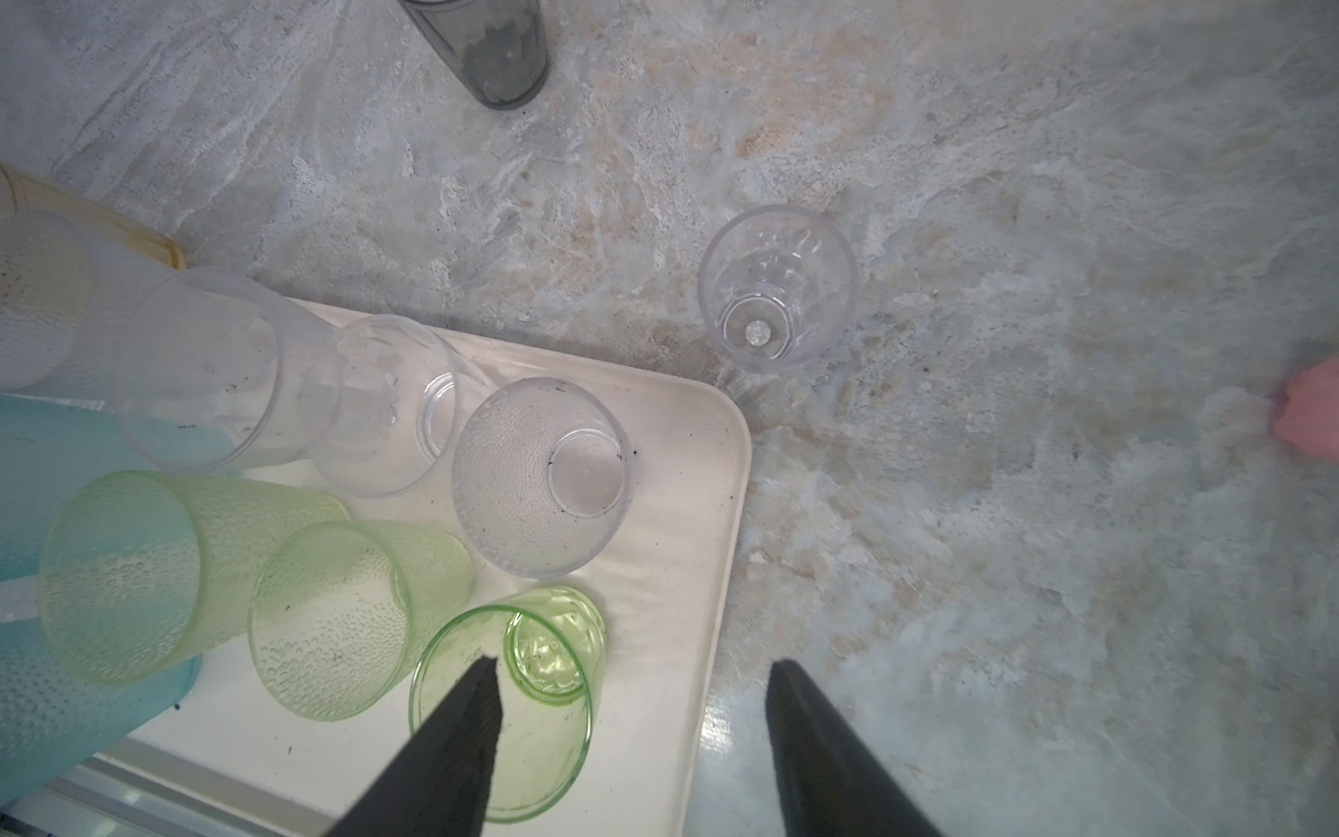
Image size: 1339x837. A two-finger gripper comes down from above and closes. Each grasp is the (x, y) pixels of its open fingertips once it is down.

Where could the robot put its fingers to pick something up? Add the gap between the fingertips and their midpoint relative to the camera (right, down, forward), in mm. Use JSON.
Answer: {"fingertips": [[711, 230], [867, 314]], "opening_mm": 81, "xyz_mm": [71, -64, 219]}

